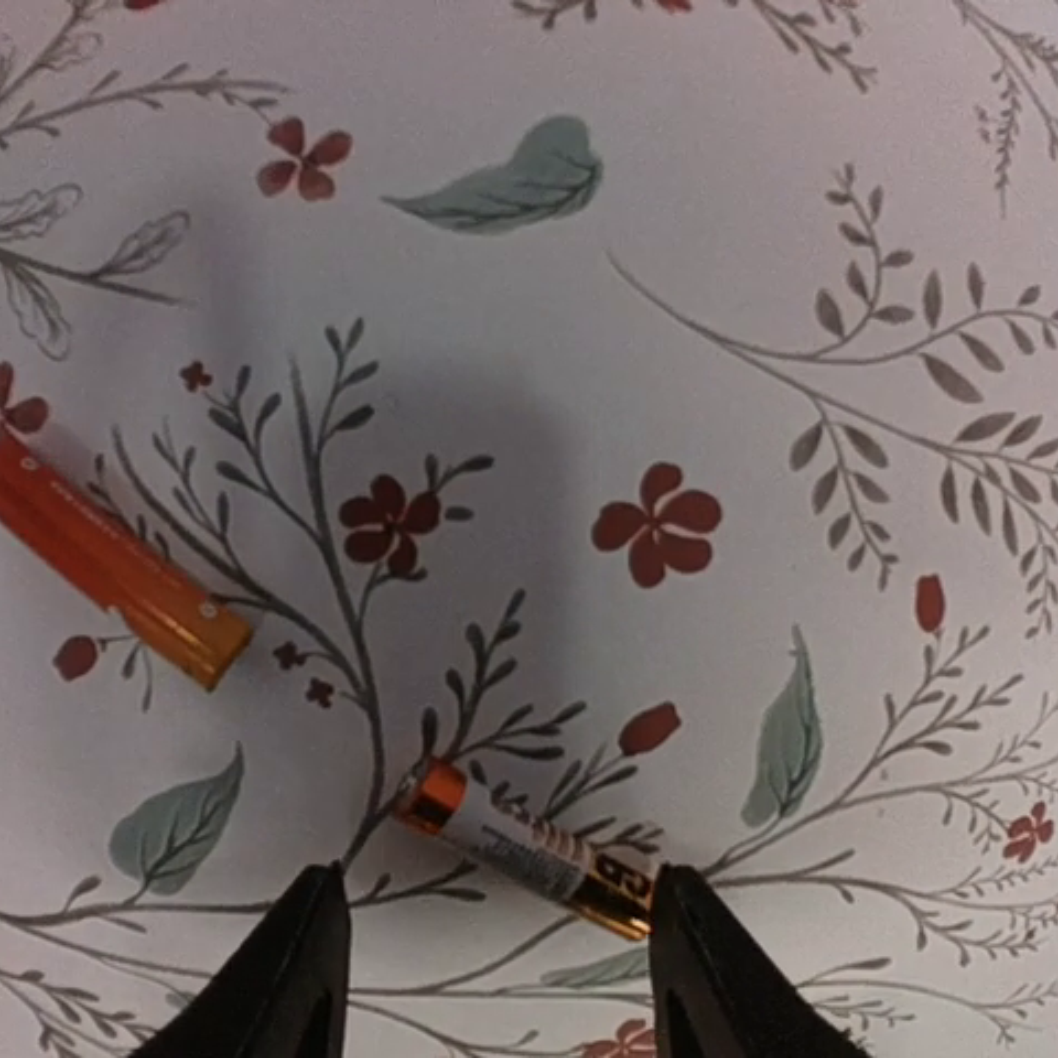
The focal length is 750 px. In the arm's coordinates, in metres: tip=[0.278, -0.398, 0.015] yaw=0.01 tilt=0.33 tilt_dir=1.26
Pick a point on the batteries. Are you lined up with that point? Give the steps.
Batteries: at (527, 849)
Going straight down, the gripper lands at: (497, 890)
Error right in the picture ≈ 0.004 m
Error up in the picture ≈ 0.007 m
Picture right, in the arm's axes = (cos(yaw), sin(yaw)) = (cos(0.01), sin(0.01)) = (1.000, 0.010)
Picture up, in the arm's axes = (-sin(yaw), cos(yaw)) = (-0.010, 1.000)
Move = error right × picture right + error up × picture up = 0.004 × (1.000, 0.010) + 0.007 × (-0.010, 1.000) = (0.004, 0.007) m
Target = tip + move = (0.278, -0.398) + (0.004, 0.007) = (0.282, -0.391) m
Distance to move = √(0.004² + 0.007²) = 0.008 m
Lined up (within 0.02 m)? 0.008 < 0.02, so yes
